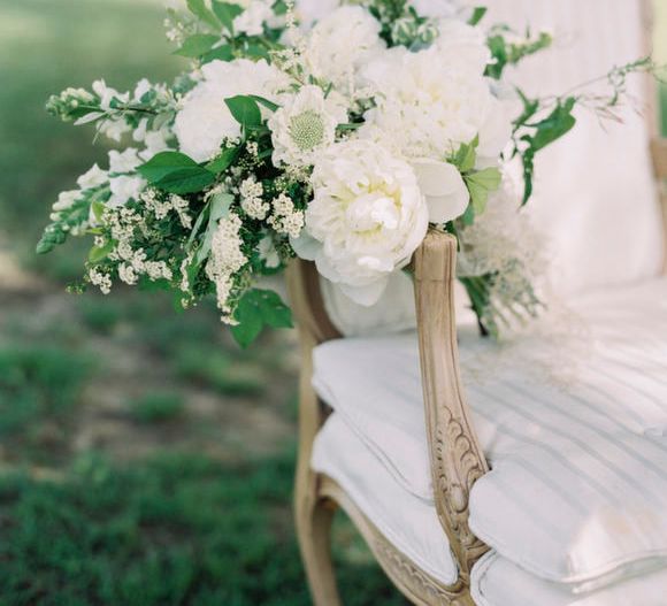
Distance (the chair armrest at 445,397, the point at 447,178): 0.192 metres.
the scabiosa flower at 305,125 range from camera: 1.158 metres.
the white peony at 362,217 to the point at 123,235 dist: 0.213 metres.
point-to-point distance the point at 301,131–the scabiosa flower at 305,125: 0.006 metres.
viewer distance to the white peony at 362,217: 1.140 metres.
